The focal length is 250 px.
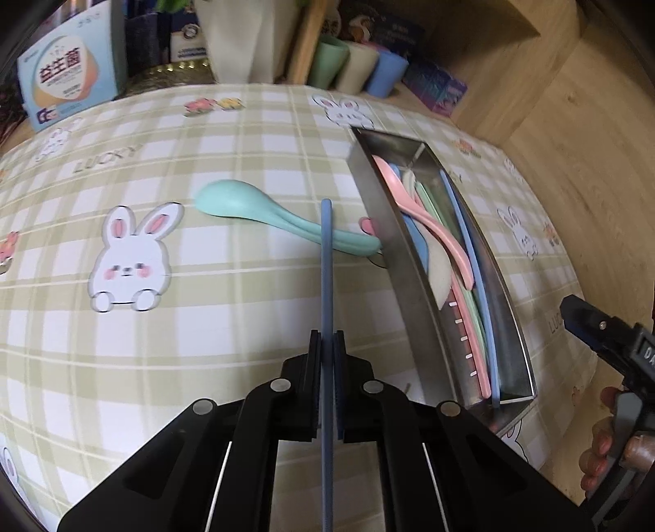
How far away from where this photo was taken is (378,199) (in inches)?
7.60

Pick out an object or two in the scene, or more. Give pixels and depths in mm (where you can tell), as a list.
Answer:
- thin blue chopstick (326, 262): 164 mm
- teal spoon (245, 204): 172 mm
- wooden wall (573, 163)
- steel tray (392, 253): 183 mm
- pink spoon (425, 221): 200 mm

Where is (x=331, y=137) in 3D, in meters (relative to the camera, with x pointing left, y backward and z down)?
(-0.007, -0.265, -0.157)

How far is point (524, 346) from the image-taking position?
5.91 inches

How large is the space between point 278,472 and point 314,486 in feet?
0.077

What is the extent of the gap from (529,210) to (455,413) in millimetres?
496

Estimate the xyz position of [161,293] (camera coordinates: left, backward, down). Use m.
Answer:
(0.108, -0.140, 0.014)

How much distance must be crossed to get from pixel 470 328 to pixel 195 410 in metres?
0.207

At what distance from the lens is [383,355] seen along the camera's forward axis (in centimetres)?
16.2

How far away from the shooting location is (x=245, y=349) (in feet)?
0.462

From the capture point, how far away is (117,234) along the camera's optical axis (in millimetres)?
146

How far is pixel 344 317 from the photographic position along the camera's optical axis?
0.167 metres

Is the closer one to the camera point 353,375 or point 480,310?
point 353,375

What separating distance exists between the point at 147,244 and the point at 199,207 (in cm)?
5.0

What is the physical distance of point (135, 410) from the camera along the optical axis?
10.2 centimetres

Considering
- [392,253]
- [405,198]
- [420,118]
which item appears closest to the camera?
[392,253]

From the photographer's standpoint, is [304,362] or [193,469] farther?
[304,362]

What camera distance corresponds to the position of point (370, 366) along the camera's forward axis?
0.097 m
